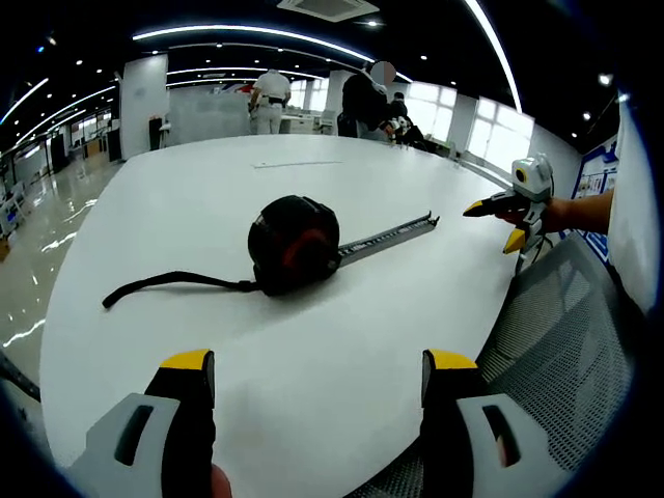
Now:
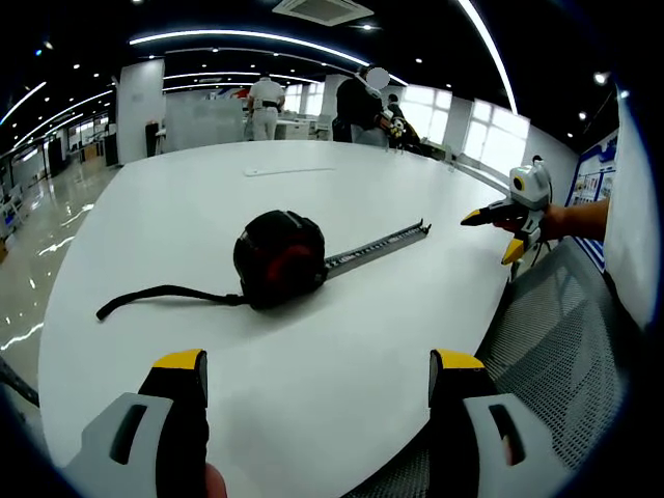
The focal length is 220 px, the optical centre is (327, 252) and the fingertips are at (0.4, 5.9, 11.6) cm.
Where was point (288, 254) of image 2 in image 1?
[305, 238]
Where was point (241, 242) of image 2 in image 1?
[256, 226]
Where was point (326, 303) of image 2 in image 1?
[338, 291]
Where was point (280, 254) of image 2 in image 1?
[297, 238]
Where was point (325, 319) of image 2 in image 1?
[338, 306]
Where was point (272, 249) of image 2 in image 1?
[288, 233]
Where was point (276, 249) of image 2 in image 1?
[293, 233]
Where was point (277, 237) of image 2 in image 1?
[294, 221]
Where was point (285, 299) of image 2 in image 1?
[299, 285]
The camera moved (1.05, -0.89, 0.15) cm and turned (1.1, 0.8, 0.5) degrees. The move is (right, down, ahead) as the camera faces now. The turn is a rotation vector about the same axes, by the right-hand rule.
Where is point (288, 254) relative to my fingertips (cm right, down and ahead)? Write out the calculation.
In image 1: (305, 238)
Lens distortion: small
Without the rotation = (305, 238) rotated by (-1.1, -0.8, -0.5) degrees = (302, 242)
Parallax in x = 302 - 288 = 14 px
Pixels from centre = 302 - 327 = -25 px
Depth = (focal length · move right - pixels from centre · move ahead) / parallax = (220 · 1.05 - (-25) · 0.15) / 14 = (231 - (-3.75)) / 14 = 234.75 / 14 = 16.8 cm
Right of the camera = (x - centre x) · depth / focal length = (288 - 327) · 16.8 / 220 = -3.0 cm
Down from the camera = (y - centre y) · depth / focal length = (254 - 252) · 16.8 / 220 = 0.2 cm
Offset = (right, down, depth) - fingertips = (-3.0, 0.2, 16.8) - (0.4, 5.9, 11.6) = (-3.4, -5.7, 5.2) cm
Between the fingers? no
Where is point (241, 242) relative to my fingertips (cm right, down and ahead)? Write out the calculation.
In image 1: (256, 226)
Lens distortion: too large to triangulate
Estimated depth ≈ 17.8 cm
Right of the camera ≈ -7.4 cm
Down from the camera ≈ -0.8 cm
Offset = (right, down, depth) - fingertips = (-7.4, -0.8, 17.8) - (0.4, 5.9, 11.6) = (-7.8, -6.7, 6.2) cm
Between the fingers? no
